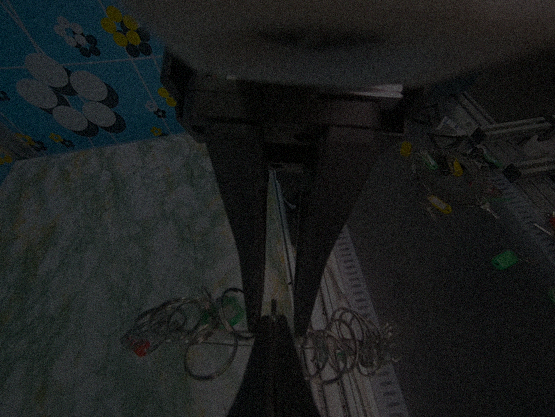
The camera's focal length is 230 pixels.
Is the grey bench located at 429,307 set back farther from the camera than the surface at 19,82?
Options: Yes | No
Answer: No
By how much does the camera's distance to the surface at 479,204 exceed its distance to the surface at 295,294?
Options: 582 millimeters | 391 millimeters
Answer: 391 millimeters
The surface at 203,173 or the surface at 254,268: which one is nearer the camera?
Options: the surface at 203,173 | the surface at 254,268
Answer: the surface at 254,268
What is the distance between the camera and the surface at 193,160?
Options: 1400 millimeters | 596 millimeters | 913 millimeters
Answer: 596 millimeters
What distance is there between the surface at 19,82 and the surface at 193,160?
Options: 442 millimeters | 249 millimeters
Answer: 442 millimeters
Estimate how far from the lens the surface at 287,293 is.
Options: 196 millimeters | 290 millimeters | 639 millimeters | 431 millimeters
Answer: 431 millimeters
